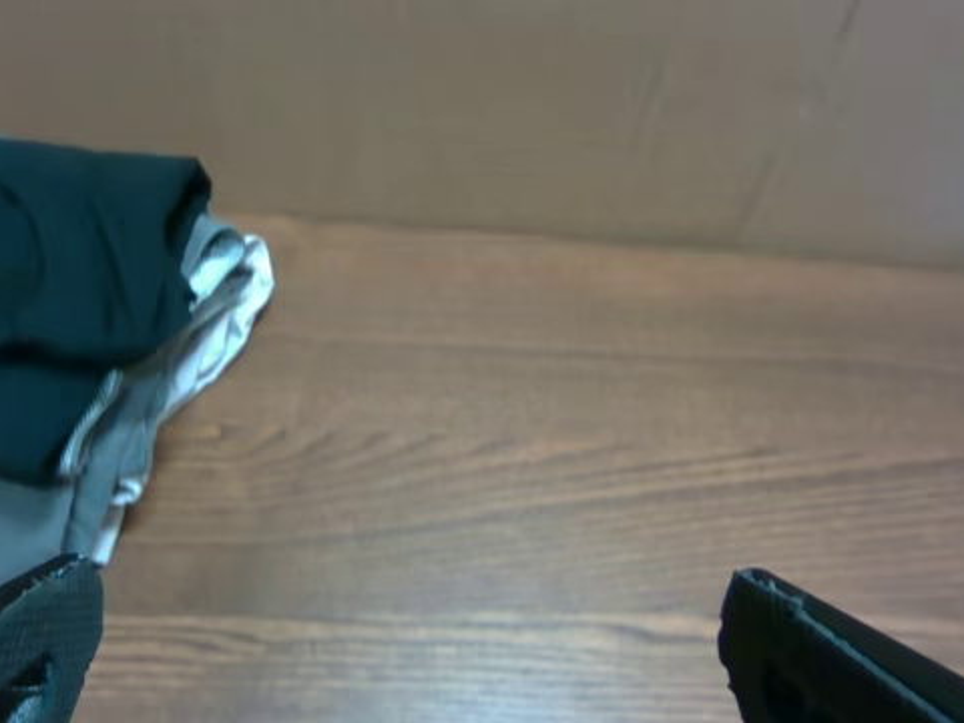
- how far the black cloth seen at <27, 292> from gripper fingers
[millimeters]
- 263 mm
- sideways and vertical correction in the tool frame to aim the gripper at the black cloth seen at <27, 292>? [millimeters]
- left by 171 mm, down by 26 mm
